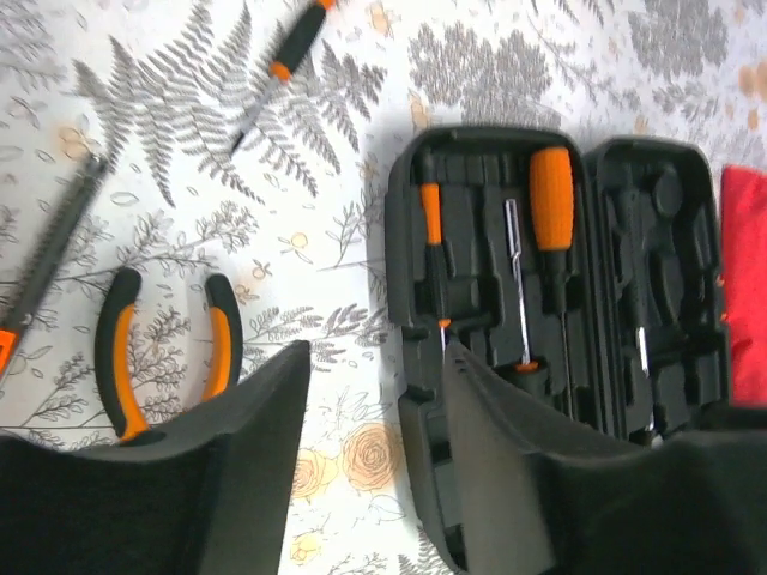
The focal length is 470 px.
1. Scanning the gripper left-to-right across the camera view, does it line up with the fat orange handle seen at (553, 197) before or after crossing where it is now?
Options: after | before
after
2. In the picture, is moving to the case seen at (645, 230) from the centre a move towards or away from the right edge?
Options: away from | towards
towards
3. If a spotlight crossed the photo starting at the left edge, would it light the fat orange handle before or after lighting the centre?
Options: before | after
after
